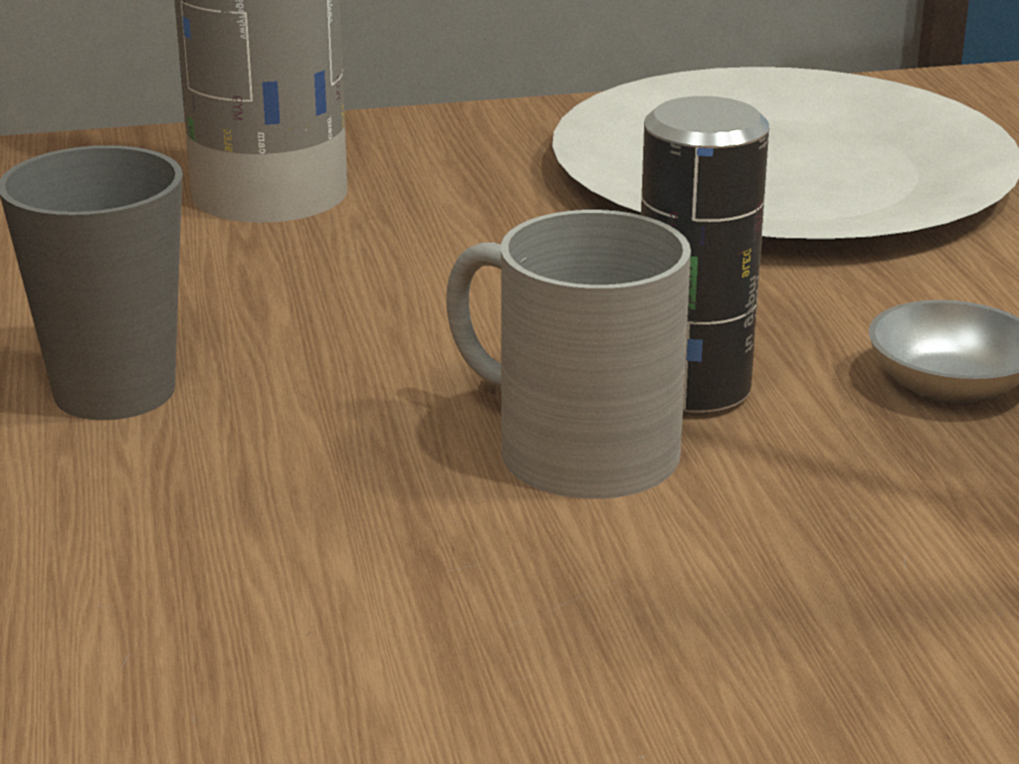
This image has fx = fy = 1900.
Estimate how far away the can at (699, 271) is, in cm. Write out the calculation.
True span ≈ 14.0 cm
Edges: (692, 415), (708, 96)
Span in the image = sqrt((708 - 692)^2 + (415 - 96)^2) = 319 px
Depth = focal length * true span / span in the image = 1900 * 14.0 / 319 = 83.4 cm
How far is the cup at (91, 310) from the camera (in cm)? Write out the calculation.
True span ≈ 12.2 cm
Edges: (91, 146), (91, 419)
Span in the image = 419 - 146 = 273 px
Depth = focal length * true span / span in the image = 1900 * 12.2 / 273 = 84.9 cm
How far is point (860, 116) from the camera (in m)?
1.157
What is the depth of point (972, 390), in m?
0.833
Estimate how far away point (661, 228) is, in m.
0.793
